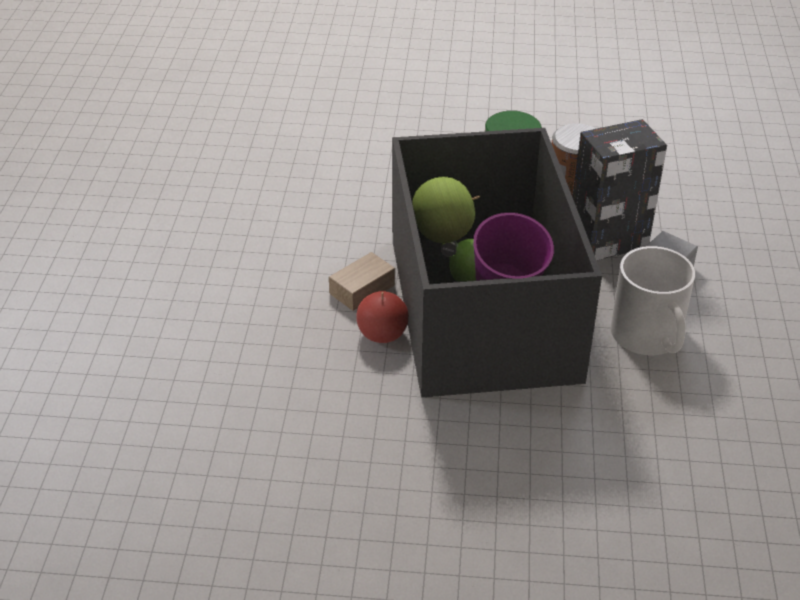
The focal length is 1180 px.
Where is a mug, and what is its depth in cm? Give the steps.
Position in the image: (648, 310)
Edge pixels: (643, 354), (661, 247)
Apparent span = sqrt((661 - 643)**2 + (354 - 247)**2) = 109 px
True span ~ 13.5 cm
Distance from the camera = focal length * true span / apparent span = 1180 * 13.5 / 109 = 146.1 cm
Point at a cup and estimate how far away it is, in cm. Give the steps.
Position in the image: (511, 248)
Edge pixels: (474, 247), (552, 243)
Apparent span = sqrt((552 - 474)**2 + (247 - 243)**2) = 78 px
True span ~ 8.9 cm
Distance from the camera = focal length * true span / apparent span = 1180 * 8.9 / 78 = 134.6 cm
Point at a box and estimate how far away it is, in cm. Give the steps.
Position in the image: (618, 186)
Edge pixels: (608, 257), (625, 123)
Apparent span = sqrt((625 - 608)**2 + (257 - 123)**2) = 135 px
True span ~ 18.3 cm
Distance from the camera = focal length * true span / apparent span = 1180 * 18.3 / 135 = 160.0 cm
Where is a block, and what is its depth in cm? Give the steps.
Position in the image: (361, 280)
Edge pixels: (334, 297), (389, 264)
Apparent span = sqrt((389 - 334)**2 + (297 - 264)**2) = 64 px
True span ~ 8.4 cm
Distance from the camera = focal length * true span / apparent span = 1180 * 8.4 / 64 = 154.9 cm
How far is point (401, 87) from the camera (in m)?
1.930
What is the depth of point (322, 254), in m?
1.606
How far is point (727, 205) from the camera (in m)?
1.693
